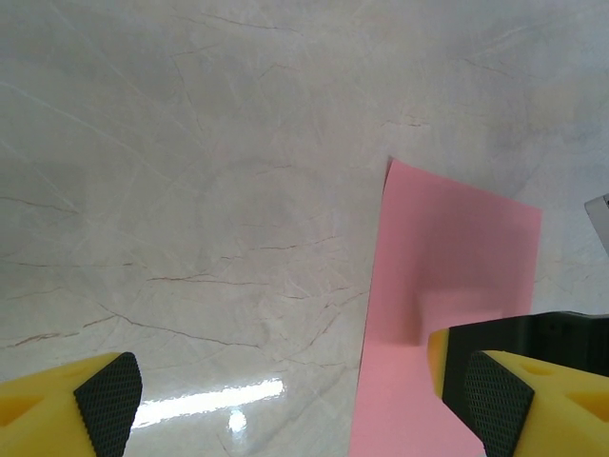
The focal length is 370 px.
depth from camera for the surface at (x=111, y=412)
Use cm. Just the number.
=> 8.1
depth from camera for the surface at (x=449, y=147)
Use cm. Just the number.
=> 22.6
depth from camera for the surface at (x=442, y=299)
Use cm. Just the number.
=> 23.2
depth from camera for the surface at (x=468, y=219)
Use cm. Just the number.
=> 24.3
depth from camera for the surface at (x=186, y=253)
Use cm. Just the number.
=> 13.8
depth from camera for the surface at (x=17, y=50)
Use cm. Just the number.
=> 10.6
